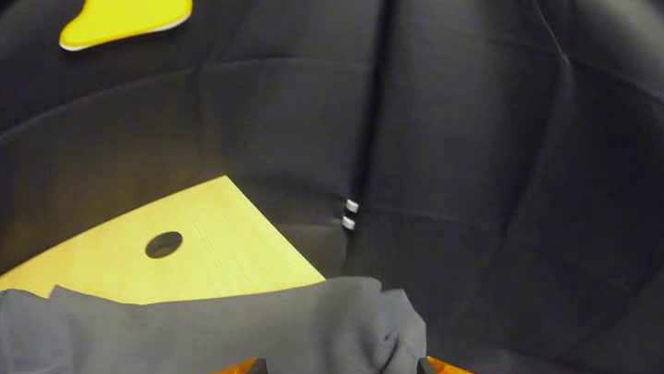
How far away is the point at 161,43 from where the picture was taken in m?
0.31

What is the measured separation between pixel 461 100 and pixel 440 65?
0.08 meters

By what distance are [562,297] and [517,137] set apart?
35.1cm

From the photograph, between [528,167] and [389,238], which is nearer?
[528,167]

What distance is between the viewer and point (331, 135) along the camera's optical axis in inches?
22.18

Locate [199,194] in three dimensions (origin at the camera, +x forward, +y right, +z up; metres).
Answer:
(0.469, -0.224, -0.007)

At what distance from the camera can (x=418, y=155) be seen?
0.51 meters

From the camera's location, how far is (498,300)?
1.592 ft

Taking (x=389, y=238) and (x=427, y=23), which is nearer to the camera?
(x=427, y=23)

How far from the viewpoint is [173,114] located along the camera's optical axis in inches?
15.45

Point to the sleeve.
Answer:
[303, 344]

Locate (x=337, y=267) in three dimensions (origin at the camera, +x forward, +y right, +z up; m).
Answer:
(0.703, 0.012, -0.224)

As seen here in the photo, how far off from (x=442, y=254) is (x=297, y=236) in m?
0.31

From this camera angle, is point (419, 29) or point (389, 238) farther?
point (389, 238)

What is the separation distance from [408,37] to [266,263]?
463 millimetres

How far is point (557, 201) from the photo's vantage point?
387 millimetres

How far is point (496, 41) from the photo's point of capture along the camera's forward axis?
373 mm

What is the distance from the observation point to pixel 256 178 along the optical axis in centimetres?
54.7
